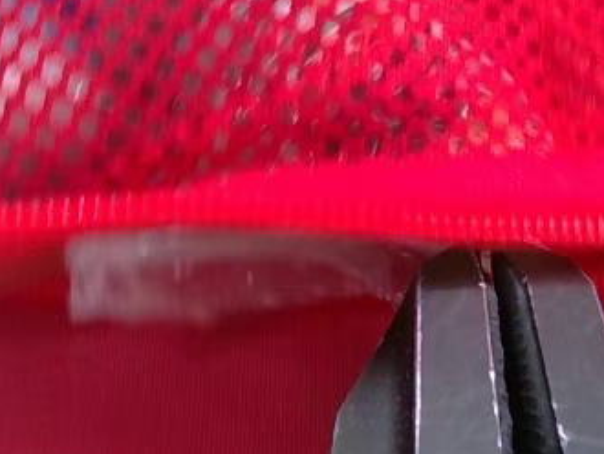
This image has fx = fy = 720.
Operator: Please tell me the depth of the spot at pixel column 350, row 66 as seen from the camera. (in m) Answer in a sentence.
Robot: It's about 0.097 m away.
Operator: The spot at pixel column 237, row 119 and the spot at pixel column 167, row 346: which is further from the camera? Tell me briefly.
Robot: Farther: the spot at pixel column 167, row 346
Operator: Compute the depth of the spot at pixel column 258, row 152 in camera coordinates. (in m) Answer in a sentence.
Robot: I'd estimate 0.099 m.
Operator: distance from camera to the spot at pixel column 570, row 323 (m)? Tell me briefly.
Robot: Estimated at 0.068 m.
